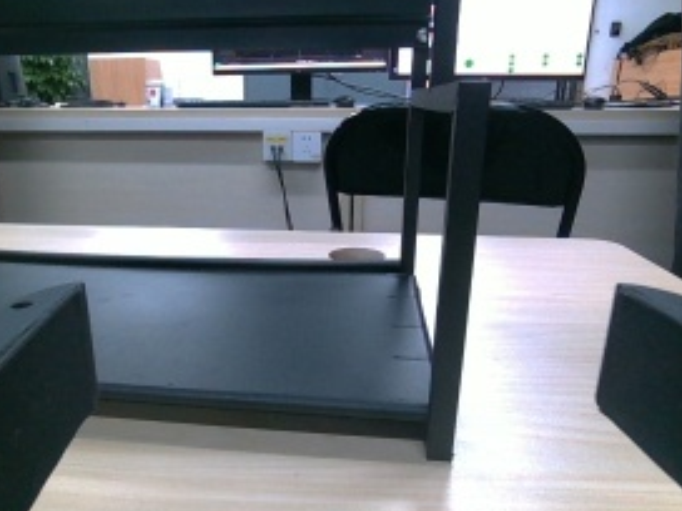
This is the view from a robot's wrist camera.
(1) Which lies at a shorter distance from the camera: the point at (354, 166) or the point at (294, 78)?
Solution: The point at (354, 166)
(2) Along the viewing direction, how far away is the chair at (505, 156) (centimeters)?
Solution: 89.0 cm
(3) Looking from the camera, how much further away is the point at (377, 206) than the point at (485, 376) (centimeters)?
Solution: 114.2 cm
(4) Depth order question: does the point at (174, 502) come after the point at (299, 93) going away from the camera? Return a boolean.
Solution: False
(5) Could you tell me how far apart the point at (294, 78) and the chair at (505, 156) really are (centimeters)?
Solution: 124.2 cm
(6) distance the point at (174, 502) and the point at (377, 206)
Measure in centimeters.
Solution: 127.1 cm
